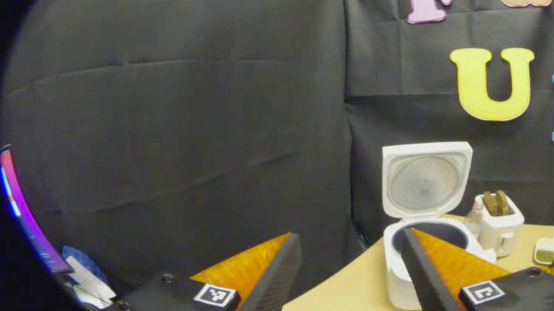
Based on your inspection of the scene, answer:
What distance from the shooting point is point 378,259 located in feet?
2.061

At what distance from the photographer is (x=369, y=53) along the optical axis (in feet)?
3.178

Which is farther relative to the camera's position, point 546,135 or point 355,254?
point 355,254

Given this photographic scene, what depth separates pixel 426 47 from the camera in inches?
29.58

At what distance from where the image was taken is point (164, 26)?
580 millimetres

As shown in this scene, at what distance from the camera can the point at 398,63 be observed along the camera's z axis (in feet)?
2.842

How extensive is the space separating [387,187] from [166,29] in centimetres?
86.3

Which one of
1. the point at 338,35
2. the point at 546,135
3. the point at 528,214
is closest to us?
the point at 546,135

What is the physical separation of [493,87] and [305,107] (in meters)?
0.783

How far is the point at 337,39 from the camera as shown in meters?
1.011

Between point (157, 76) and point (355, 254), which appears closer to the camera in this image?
point (157, 76)

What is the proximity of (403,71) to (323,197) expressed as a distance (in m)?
0.752

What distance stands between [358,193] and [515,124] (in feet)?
2.907

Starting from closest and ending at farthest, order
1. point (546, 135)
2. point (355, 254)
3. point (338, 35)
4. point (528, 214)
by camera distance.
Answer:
point (546, 135)
point (528, 214)
point (338, 35)
point (355, 254)

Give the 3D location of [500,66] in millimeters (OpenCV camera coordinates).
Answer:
(813, -371, 519)

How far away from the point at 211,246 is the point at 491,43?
1.369 m

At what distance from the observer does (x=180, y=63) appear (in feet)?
2.112

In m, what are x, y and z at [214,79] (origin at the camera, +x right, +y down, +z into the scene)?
(-0.218, -0.266, 0.720)

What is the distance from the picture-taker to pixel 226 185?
30.88 inches

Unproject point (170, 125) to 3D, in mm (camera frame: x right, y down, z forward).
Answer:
(-331, -88, 660)

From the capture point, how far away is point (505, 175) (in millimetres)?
598

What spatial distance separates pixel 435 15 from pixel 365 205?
1.168 m

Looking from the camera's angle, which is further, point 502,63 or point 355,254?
point 355,254
